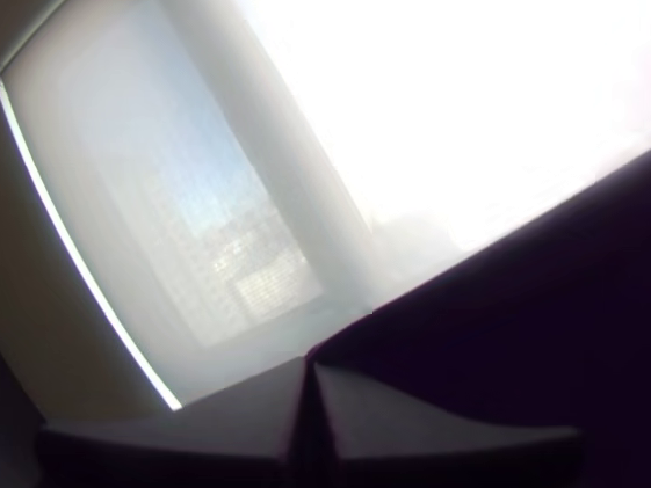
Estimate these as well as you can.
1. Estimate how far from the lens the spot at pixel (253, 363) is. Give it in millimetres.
Approximately 869 millimetres.
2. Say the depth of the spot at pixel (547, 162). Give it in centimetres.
Approximately 70.7 centimetres.
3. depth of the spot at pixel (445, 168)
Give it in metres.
Approximately 0.740 metres.
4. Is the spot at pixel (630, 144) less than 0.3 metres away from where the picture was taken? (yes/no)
No.
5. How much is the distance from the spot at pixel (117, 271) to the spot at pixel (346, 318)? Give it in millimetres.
Approximately 558 millimetres.
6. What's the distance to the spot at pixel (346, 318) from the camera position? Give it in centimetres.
Approximately 81.7 centimetres.
